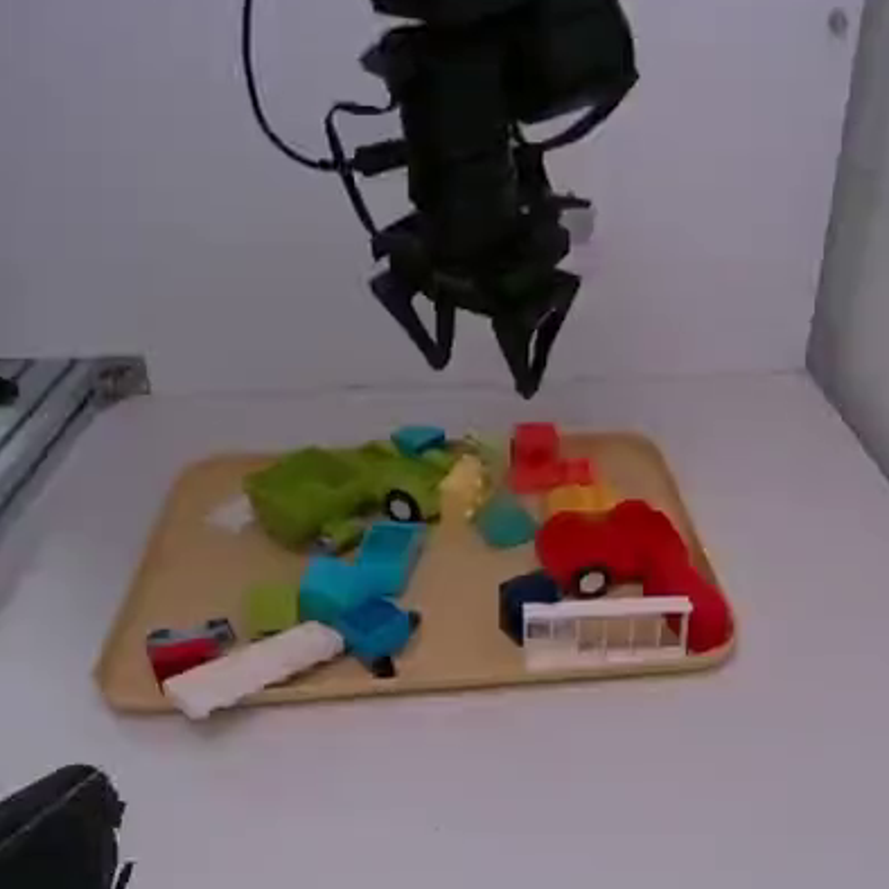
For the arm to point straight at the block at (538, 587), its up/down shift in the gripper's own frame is 21.5 centimetres down.
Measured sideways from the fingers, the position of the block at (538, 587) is 0.2 centimetres to the left.
